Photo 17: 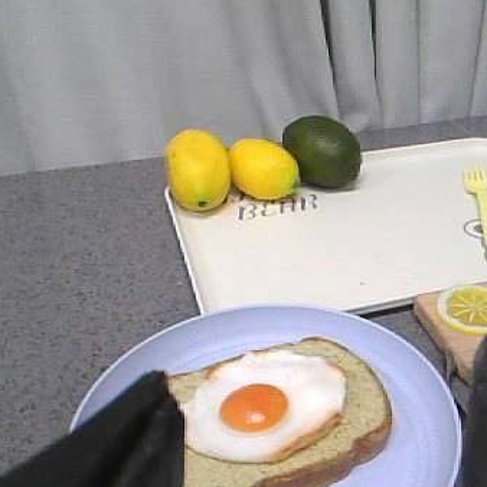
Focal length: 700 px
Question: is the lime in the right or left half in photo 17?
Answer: Right

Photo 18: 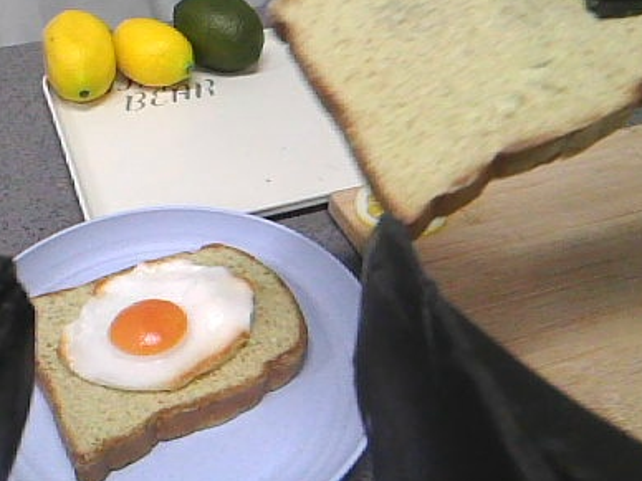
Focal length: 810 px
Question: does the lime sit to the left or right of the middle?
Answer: Left

